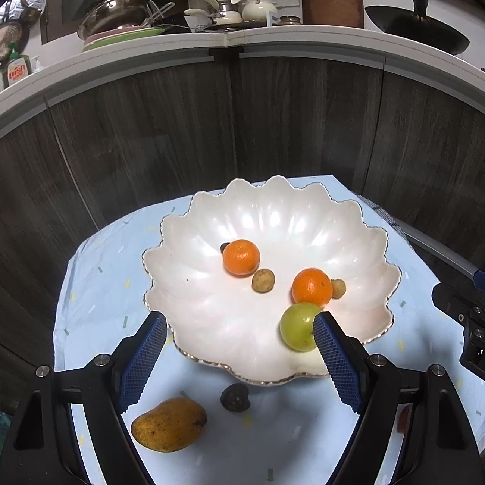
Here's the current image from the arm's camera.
[request] Along the camera axes (x right, y forward, z up), how far is the yellow mango from the camera in each direction? Give signed values in centimetres.
[reply] (-6.0, 14.9, -14.5)
[request] camera frame is x right, y forward, z up. where is the green apple, in centimetres?
[reply] (5.2, 19.7, -6.5)
